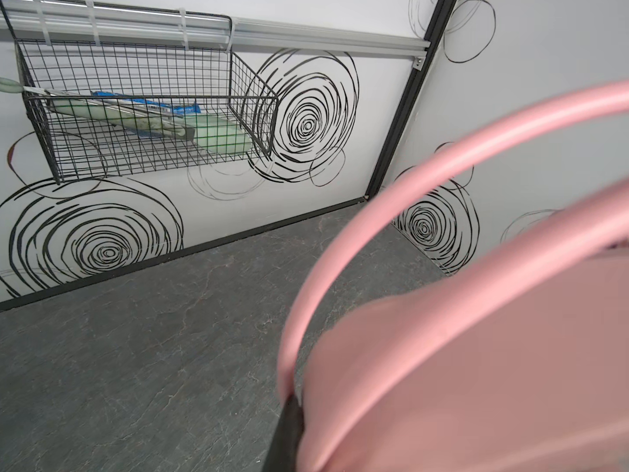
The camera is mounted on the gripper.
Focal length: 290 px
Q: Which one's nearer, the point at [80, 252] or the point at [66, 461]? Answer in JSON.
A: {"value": "point at [66, 461]"}
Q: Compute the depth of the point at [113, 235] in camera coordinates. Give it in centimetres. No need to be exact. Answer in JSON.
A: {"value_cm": 58}
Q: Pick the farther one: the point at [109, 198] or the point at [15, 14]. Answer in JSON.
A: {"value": "point at [109, 198]"}
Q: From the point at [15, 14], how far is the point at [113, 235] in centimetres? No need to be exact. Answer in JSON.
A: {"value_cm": 36}
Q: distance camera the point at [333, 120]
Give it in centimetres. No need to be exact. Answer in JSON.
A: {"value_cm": 73}
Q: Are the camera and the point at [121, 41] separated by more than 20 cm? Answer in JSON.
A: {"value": true}
